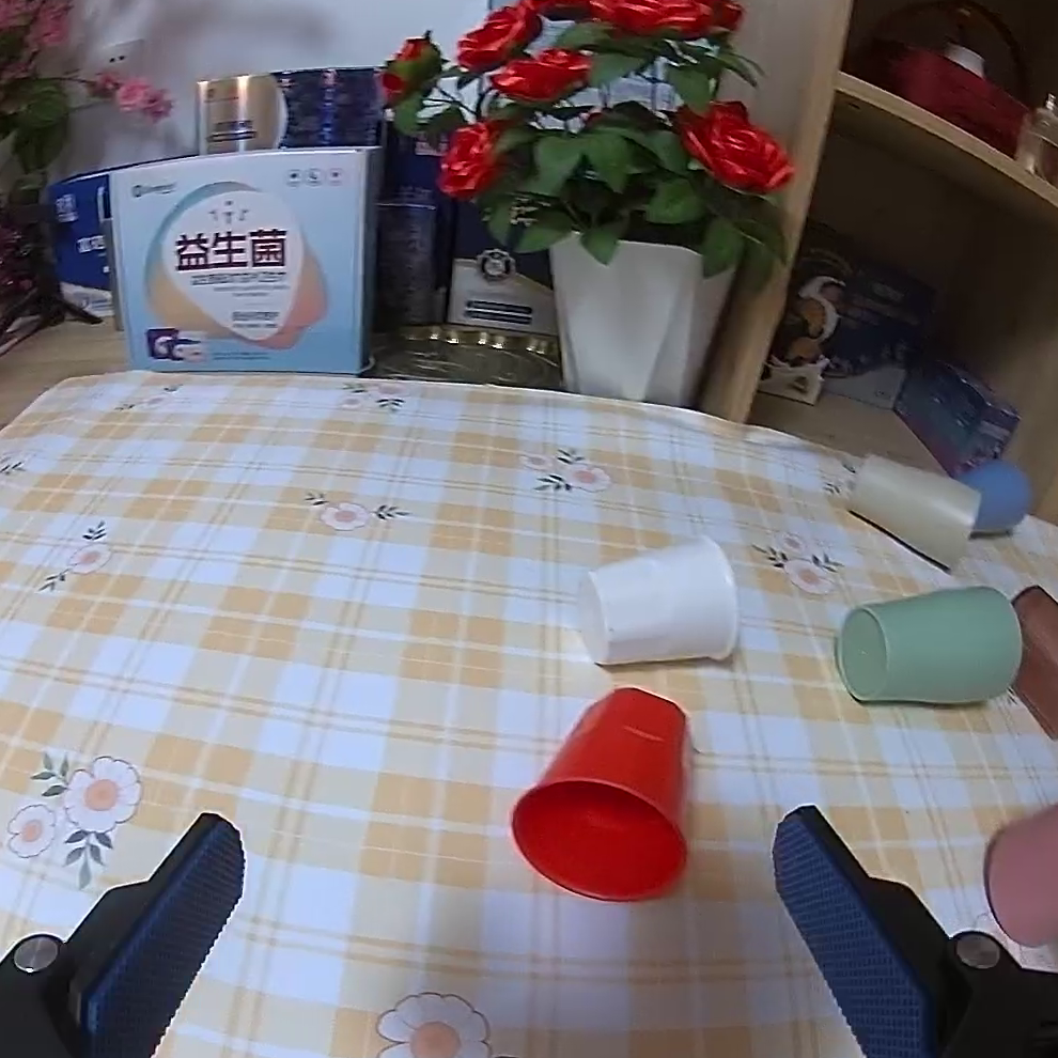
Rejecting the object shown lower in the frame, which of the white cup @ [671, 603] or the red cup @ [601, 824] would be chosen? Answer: the white cup
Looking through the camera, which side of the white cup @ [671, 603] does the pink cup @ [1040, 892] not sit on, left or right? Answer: left
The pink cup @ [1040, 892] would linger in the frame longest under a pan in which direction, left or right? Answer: right
